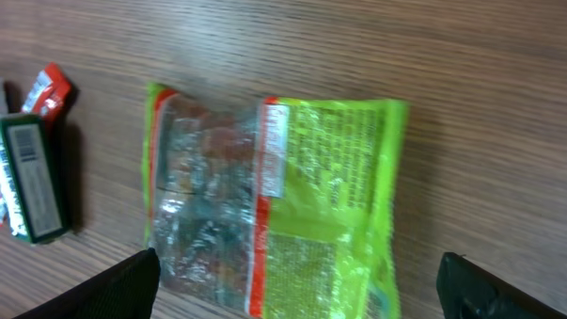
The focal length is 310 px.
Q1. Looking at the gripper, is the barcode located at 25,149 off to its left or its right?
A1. Left!

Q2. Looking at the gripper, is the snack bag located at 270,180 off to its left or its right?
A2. Left!

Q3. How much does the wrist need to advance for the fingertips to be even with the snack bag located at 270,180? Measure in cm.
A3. 7.0 cm more.

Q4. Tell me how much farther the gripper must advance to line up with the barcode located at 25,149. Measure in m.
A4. 0.124 m more.

